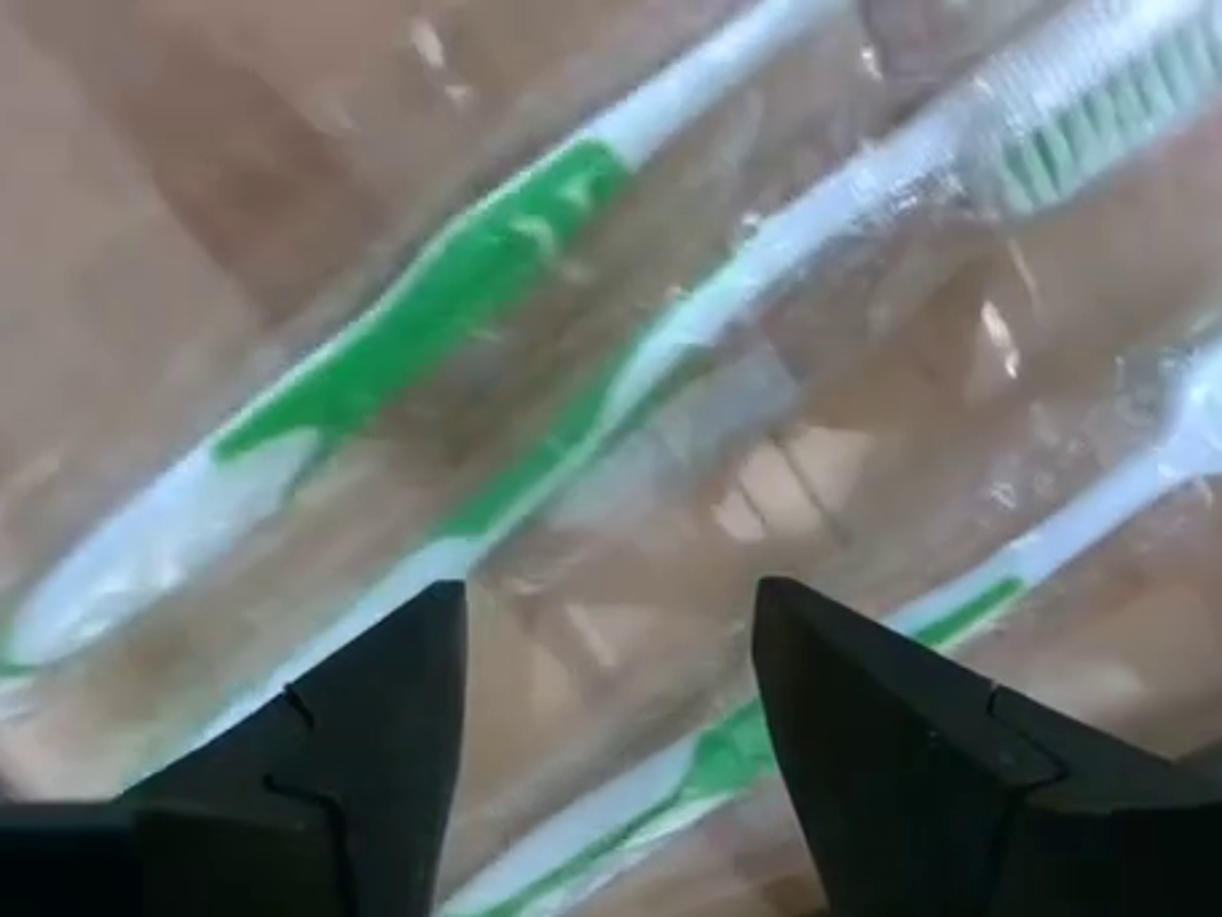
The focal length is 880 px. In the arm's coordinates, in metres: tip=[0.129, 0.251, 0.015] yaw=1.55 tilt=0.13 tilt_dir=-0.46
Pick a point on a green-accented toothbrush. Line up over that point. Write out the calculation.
Green-accented toothbrush: pixel (1126, 63)
Where the gripper would land: (627, 536)
Error right in the image ≈ 0.055 m
Error up in the image ≈ 0.063 m
Image right, in the arm's axes = (cos(yaw), sin(yaw)) = (cos(1.55), sin(1.55)) = (0.021, 1.000)
Image up, in the arm's axes = (-sin(yaw), cos(yaw)) = (-1.000, 0.021)
Move = error right × image right + error up × image up = 0.055 × (0.021, 1.000) + 0.063 × (-1.000, 0.021) = (-0.062, 0.056) m
New position = tip + move = (0.129, 0.251) + (-0.062, 0.056) = (0.067, 0.307) m
Length of the move = √((-0.062)² + 0.056²) = 0.084 m
Already lined up (within 0.02 m)? 0.084 ≥ 0.02, so no
